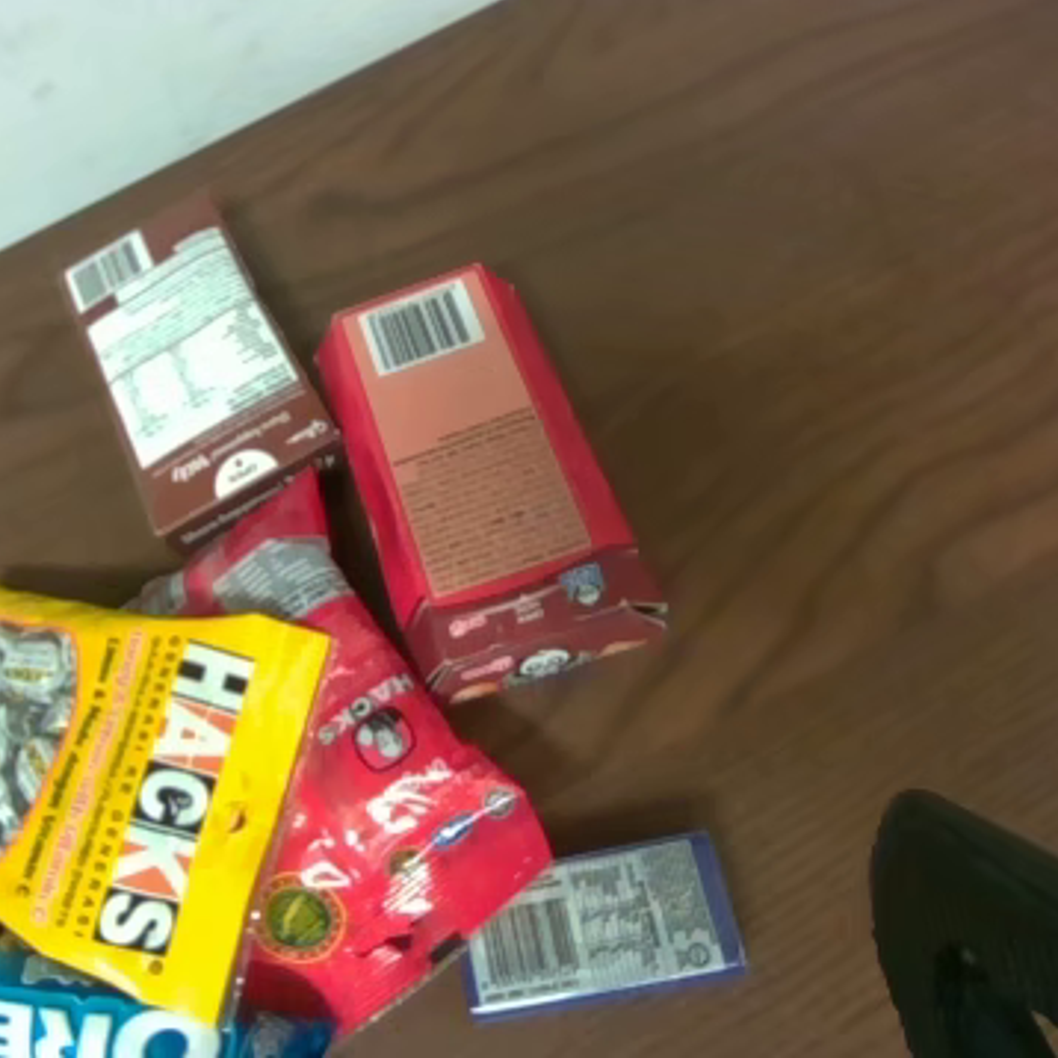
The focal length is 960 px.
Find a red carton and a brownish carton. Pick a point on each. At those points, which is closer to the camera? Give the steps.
Red carton: at (474, 480), depth ≈ 31.3 cm
Brownish carton: at (196, 367), depth ≈ 37.5 cm
Depths: 31.3 < 37.5
Answer: red carton
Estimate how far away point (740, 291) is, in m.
0.369
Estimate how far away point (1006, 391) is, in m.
0.329
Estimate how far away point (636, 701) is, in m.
0.312
